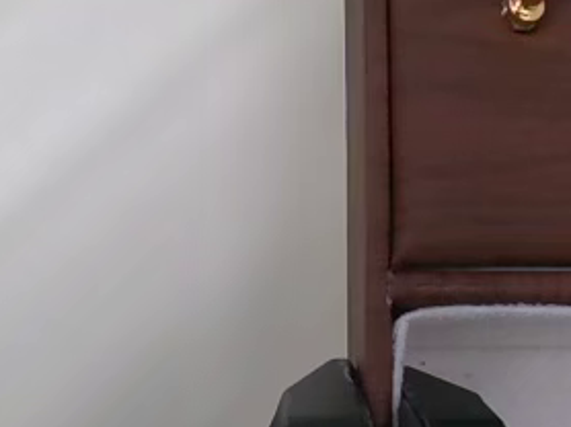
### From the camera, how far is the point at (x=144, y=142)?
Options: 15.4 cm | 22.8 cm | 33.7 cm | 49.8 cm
15.4 cm

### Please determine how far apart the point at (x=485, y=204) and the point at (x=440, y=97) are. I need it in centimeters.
1.4 cm

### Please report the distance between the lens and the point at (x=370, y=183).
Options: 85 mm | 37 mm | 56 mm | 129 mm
85 mm

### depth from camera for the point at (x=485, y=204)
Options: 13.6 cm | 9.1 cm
9.1 cm

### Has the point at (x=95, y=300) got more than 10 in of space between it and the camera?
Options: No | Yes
No

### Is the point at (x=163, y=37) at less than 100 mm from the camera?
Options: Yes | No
No

